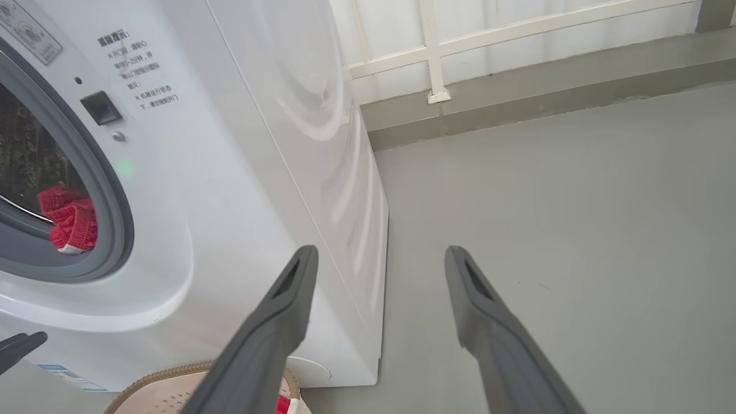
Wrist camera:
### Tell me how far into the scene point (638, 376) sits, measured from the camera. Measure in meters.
About 0.384 m.

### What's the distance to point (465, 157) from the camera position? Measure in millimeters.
About 858 mm from the camera.

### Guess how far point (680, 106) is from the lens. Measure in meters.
Close to 0.739 m.

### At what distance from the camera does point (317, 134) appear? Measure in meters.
0.365 m from the camera.

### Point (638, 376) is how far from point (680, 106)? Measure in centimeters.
Approximately 71.2 cm.

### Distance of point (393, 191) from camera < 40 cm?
No.

